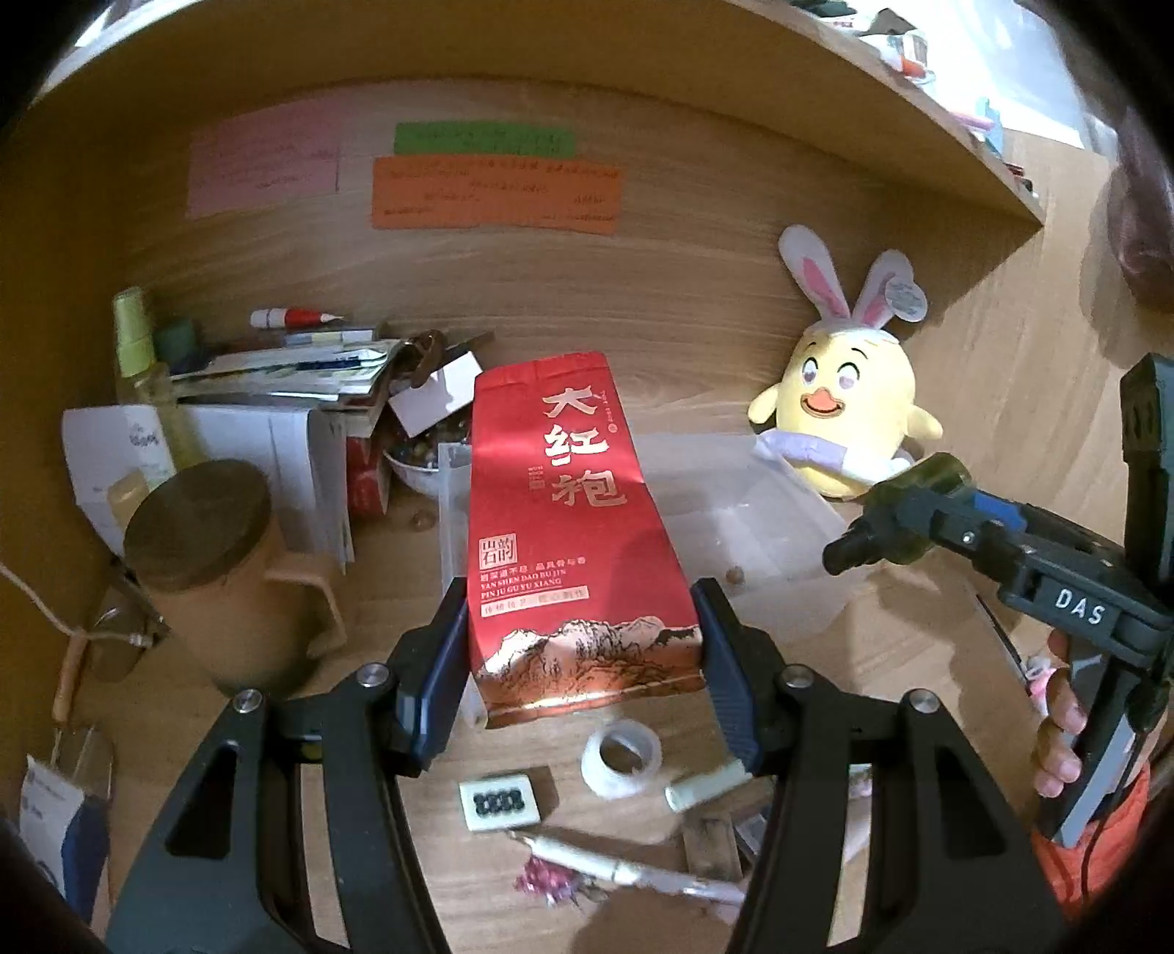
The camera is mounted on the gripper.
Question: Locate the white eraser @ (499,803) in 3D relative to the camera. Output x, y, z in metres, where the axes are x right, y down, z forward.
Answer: [-0.040, 0.151, 0.164]

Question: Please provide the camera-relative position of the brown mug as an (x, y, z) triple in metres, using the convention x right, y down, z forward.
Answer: [-0.156, 0.035, 0.136]

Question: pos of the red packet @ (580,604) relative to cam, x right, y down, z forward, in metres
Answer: [-0.001, 0.031, 0.103]

